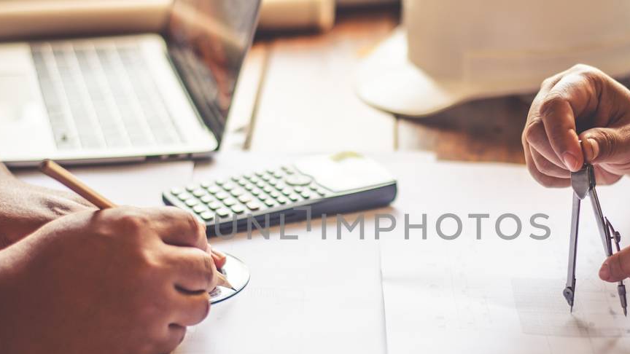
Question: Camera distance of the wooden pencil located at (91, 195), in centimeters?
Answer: Around 70.7 centimeters

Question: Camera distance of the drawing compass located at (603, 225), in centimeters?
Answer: Around 71.9 centimeters

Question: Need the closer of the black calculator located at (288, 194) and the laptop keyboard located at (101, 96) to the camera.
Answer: The black calculator

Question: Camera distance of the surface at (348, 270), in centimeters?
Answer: Around 77.9 centimeters

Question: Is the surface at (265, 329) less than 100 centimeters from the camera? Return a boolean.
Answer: True

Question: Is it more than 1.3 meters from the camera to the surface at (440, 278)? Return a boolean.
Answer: False

